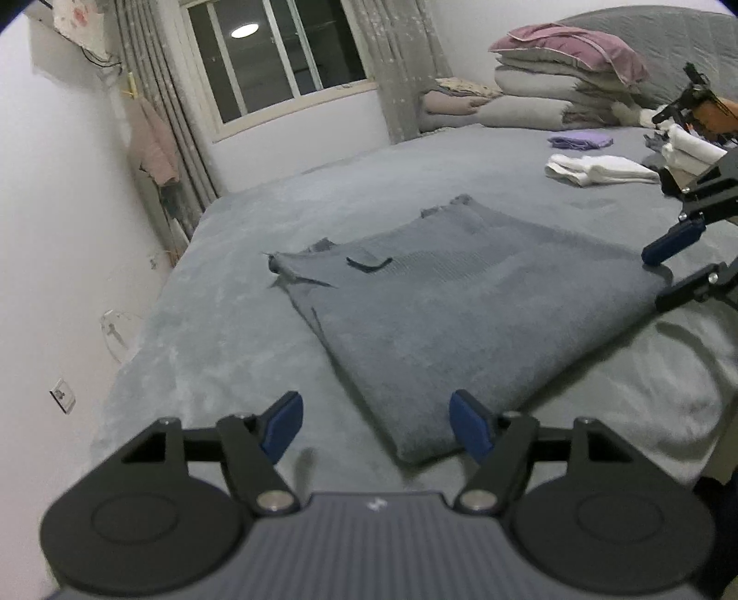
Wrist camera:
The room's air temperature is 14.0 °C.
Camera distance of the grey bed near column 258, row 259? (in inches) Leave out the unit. 20
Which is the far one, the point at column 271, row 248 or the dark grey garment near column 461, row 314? point at column 271, row 248
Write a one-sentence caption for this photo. A dark grey garment is spread out on a grey bed as robotic grippers reach in.
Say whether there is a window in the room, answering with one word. Yes
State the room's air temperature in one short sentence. The room's air temperature is 14.0 °C.
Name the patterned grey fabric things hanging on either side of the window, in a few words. a pair of curtains
